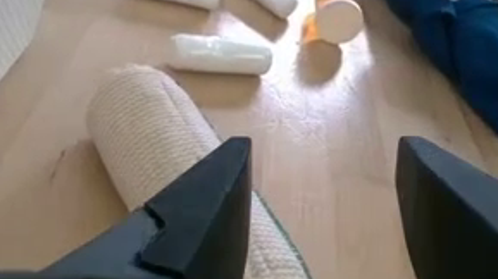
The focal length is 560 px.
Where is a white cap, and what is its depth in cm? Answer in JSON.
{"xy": [338, 18], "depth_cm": 53.8}
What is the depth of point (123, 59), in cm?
40.3
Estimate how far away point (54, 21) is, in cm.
41.1
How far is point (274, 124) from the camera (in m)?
0.404
